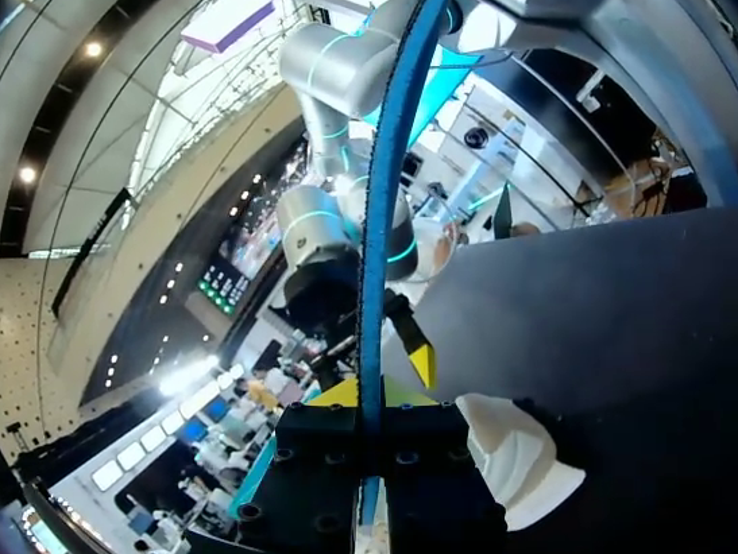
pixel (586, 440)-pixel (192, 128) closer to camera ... pixel (586, 440)
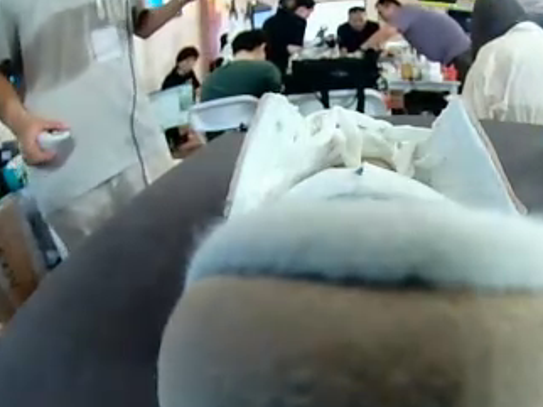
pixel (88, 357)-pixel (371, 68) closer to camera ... pixel (88, 357)
